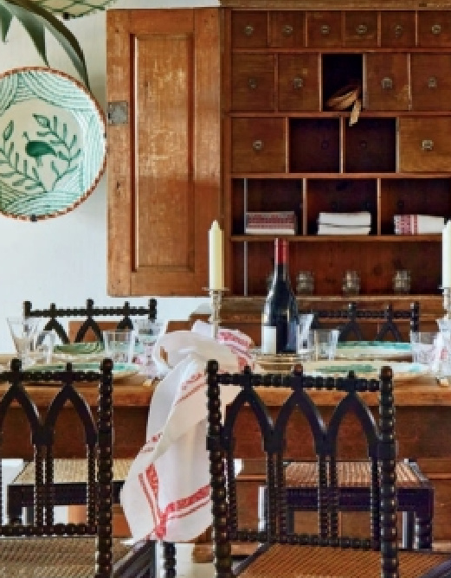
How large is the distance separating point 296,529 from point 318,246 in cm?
128

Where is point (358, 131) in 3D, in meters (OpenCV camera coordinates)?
(0.48, -0.56, 5.00)

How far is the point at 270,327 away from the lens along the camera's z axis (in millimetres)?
3239

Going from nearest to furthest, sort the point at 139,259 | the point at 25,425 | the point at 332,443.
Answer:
the point at 332,443 → the point at 25,425 → the point at 139,259

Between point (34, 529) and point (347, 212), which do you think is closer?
point (34, 529)

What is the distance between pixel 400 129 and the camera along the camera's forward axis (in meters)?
4.73

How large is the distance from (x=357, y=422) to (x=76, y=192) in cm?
234

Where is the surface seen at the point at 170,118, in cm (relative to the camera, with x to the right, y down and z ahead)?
(-19, -57, 469)

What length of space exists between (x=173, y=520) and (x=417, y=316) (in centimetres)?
115

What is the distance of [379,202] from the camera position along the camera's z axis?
190 inches

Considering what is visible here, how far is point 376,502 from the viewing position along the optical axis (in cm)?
263

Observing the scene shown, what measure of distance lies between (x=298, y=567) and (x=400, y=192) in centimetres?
252

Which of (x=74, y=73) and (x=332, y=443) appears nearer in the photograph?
(x=332, y=443)

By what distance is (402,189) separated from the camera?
4983mm

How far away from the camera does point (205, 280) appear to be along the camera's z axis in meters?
4.71

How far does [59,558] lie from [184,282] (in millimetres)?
1976

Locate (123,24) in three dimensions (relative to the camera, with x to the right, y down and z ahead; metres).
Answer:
(-0.34, -0.88, 4.67)

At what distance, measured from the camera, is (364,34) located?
470cm

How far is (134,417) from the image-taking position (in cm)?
304

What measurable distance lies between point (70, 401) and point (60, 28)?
73.0 inches

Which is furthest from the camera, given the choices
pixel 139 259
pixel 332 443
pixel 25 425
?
pixel 139 259

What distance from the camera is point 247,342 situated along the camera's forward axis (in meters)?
3.28
